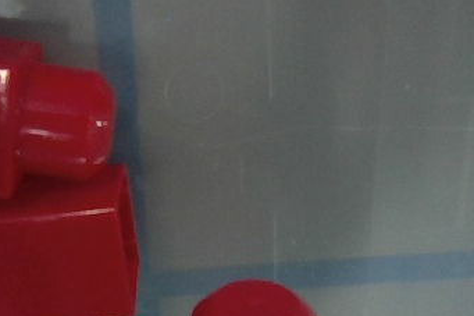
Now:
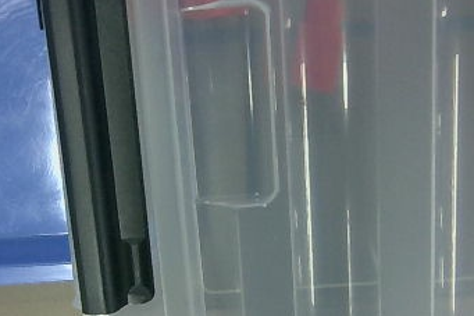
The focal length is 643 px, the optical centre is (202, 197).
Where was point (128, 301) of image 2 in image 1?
out of view
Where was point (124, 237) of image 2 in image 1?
out of view
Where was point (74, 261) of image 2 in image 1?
out of view
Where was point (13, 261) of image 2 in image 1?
out of view
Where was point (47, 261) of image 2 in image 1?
out of view
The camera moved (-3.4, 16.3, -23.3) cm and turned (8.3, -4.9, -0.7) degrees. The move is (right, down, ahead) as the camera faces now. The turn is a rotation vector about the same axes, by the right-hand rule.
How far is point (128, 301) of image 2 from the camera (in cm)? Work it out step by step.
Same point in image 1: out of view, so can't triangulate
Depth ≈ 30.1 cm
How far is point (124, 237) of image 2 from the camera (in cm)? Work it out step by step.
Same point in image 1: out of view, so can't triangulate
Depth ≈ 29.2 cm
